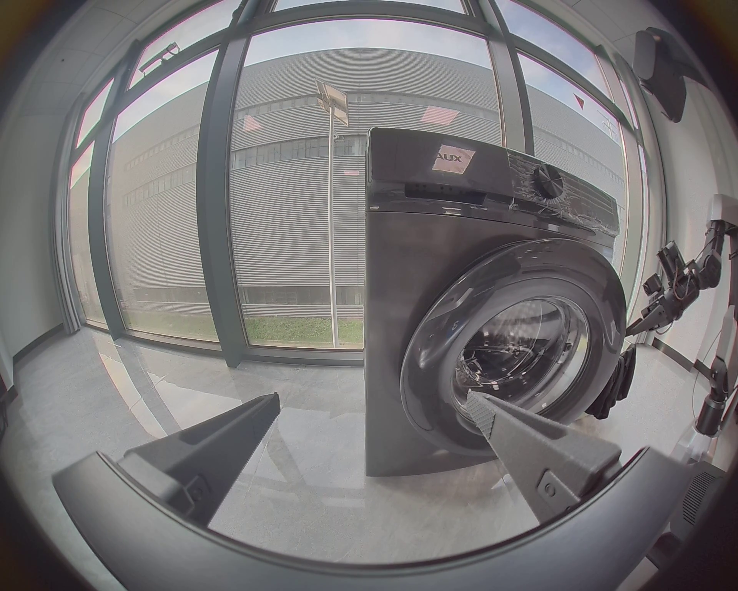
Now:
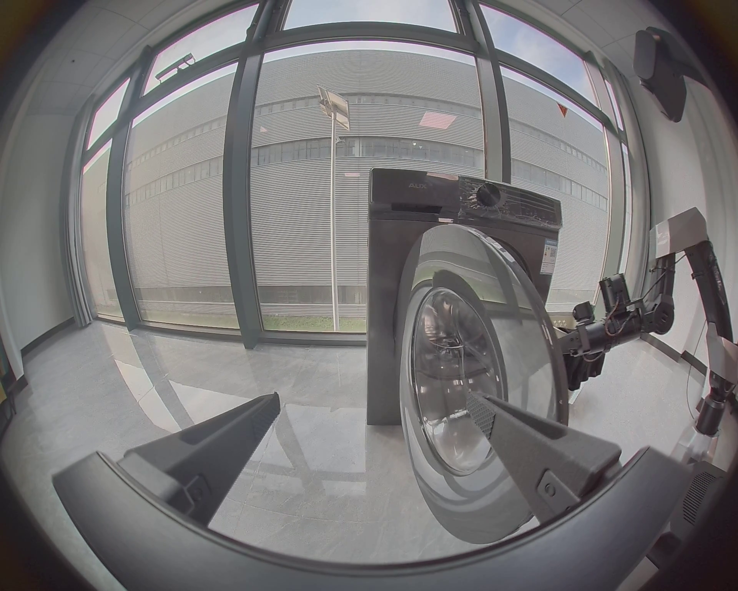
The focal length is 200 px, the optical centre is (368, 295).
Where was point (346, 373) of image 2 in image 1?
[339, 399]
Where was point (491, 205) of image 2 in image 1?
[552, 197]
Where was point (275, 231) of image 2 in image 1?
[257, 232]
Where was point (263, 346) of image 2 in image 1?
[248, 364]
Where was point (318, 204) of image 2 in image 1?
[307, 199]
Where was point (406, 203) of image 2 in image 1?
[431, 184]
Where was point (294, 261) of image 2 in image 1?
[280, 267]
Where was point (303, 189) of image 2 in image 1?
[290, 182]
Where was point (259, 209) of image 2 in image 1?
[240, 206]
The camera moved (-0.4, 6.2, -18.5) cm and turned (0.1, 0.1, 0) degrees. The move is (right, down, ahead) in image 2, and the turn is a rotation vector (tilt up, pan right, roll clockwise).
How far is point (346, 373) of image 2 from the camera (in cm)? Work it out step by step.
Same point in image 1: (339, 399)
Lens distortion: too large to triangulate
Depth ≈ 97.9 cm
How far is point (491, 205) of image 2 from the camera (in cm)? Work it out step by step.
Same point in image 1: (552, 197)
Lens distortion: too large to triangulate
Depth ≈ 42.1 cm
